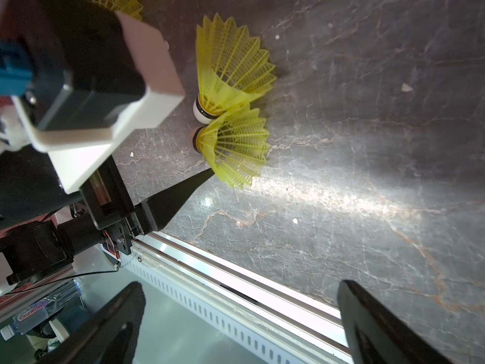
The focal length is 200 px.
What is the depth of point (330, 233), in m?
0.18
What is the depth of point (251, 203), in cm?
21.9
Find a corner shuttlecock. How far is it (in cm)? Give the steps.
Pixel: (230, 142)
Endpoints: (209, 164), (267, 131)
Size in the image = √((267 − 209)² + (164 − 131)²) = 67 px
Physical size ≈ 5.9 cm
Distance from the camera = focal length × physical size ÷ size in the image = 200 × 5.9 ÷ 67 = 17.6 cm
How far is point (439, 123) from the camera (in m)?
0.13
